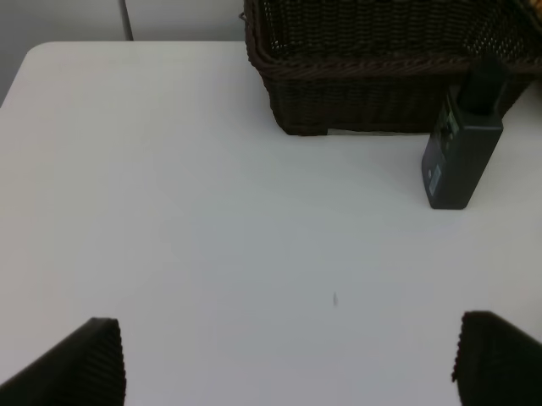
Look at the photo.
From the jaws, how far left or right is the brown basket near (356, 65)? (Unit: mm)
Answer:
Right by 71 millimetres.
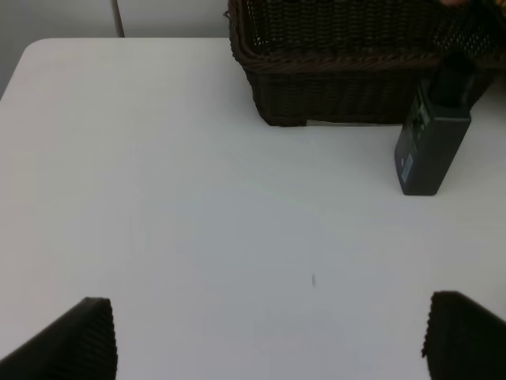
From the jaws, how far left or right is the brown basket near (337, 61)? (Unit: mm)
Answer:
Right by 75 millimetres.
